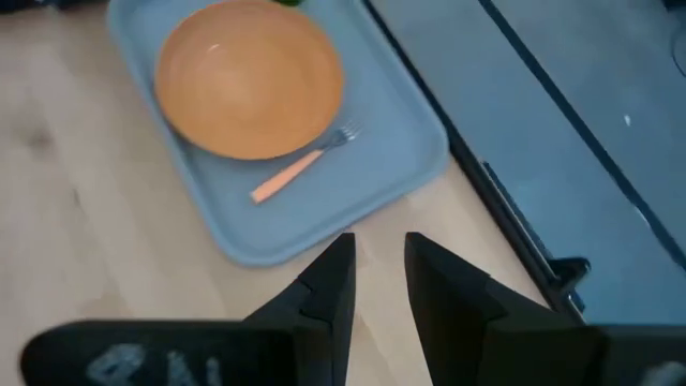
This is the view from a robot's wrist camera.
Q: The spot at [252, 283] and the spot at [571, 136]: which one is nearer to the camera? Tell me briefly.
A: The spot at [252, 283] is nearer.
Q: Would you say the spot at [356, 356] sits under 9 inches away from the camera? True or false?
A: False.
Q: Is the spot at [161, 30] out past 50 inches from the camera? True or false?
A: False.
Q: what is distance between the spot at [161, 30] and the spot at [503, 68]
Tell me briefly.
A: It's about 63 inches.
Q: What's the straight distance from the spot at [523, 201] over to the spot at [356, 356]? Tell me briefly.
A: Around 51 inches.
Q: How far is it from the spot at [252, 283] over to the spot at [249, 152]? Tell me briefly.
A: About 7 inches, straight-line.
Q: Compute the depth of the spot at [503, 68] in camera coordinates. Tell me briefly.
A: Its depth is about 66 inches.
